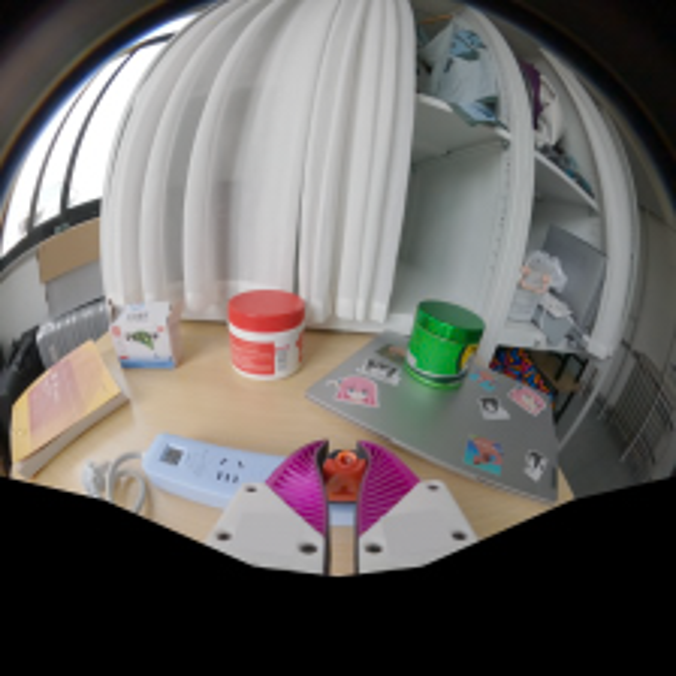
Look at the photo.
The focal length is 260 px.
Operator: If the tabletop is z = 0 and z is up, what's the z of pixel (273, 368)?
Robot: 1.9 centimeters.
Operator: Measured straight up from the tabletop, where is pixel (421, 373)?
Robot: 2.8 centimeters.
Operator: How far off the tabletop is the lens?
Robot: 20.6 centimeters.
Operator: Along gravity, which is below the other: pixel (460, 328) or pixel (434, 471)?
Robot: Pixel (434, 471).
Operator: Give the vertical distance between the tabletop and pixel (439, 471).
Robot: 0.0 centimeters.
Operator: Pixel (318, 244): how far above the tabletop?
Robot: 15.6 centimeters.
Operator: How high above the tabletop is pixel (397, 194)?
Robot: 23.6 centimeters.
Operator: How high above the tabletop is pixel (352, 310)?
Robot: 6.4 centimeters.
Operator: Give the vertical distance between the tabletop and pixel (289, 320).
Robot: 7.8 centimeters.
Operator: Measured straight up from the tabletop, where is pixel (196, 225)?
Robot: 17.9 centimeters.
